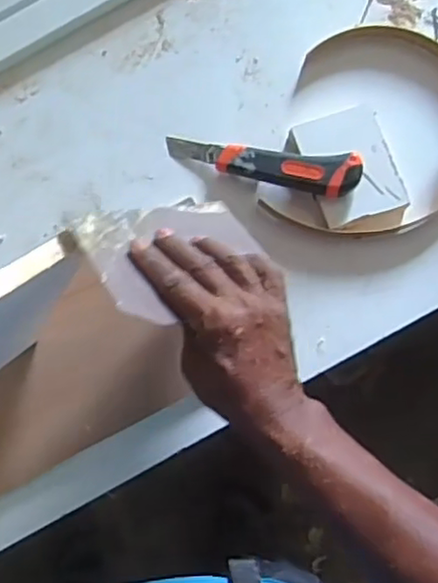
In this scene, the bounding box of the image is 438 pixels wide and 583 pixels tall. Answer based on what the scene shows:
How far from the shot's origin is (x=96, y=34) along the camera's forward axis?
2.270 feet

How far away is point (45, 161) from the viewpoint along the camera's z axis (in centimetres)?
66.6

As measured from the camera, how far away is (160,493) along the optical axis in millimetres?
1348

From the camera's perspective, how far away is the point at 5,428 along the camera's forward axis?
59.8 centimetres

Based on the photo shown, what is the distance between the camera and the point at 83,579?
1.280 meters

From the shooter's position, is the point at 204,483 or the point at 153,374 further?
the point at 204,483

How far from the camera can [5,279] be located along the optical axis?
1.463 ft

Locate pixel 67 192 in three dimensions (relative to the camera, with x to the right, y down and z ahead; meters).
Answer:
(-0.153, -0.100, 0.658)

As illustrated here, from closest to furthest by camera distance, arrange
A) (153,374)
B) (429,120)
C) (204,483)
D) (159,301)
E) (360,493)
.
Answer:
(360,493)
(159,301)
(153,374)
(429,120)
(204,483)

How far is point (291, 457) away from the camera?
0.443m

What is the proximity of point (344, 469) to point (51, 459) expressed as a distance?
0.289 metres

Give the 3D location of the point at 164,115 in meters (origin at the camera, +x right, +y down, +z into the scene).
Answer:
(-0.057, -0.182, 0.680)

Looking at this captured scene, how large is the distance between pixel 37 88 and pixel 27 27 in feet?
0.218

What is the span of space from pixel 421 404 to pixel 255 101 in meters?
0.928

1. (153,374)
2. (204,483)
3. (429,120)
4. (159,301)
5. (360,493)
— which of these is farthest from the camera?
(204,483)

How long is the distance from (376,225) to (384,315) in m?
0.088

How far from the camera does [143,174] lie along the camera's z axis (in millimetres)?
664

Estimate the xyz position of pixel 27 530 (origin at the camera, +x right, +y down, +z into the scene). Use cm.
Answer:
(-17.7, 21.9, 59.8)

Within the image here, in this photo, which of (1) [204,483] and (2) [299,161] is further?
(1) [204,483]

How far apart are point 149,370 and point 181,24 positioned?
1.210 feet

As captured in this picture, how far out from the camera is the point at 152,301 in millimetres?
472

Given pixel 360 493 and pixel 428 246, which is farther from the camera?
pixel 428 246

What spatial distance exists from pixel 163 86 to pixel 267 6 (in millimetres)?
141
